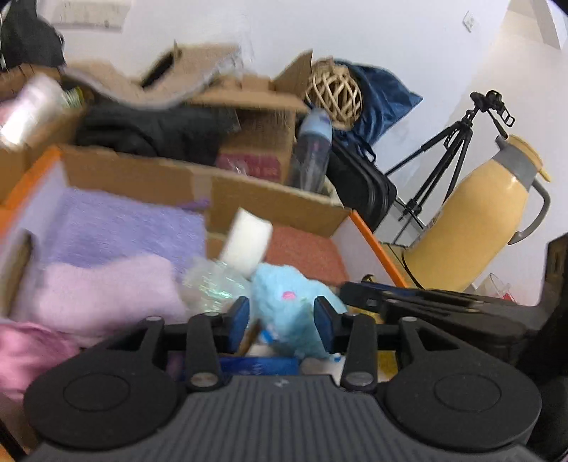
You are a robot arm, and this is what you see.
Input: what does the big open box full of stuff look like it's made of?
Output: it looks like it's made of cardboard.
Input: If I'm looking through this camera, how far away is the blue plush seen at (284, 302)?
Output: 16.4 centimeters
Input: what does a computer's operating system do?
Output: it manages the hardware and lets other programs run on the computer.
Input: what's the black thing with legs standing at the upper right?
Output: a small tripod
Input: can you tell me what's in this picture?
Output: a black gripper is in front of an open box packed with soft and crumpled items, with more clutter and a yellow jug behind it.
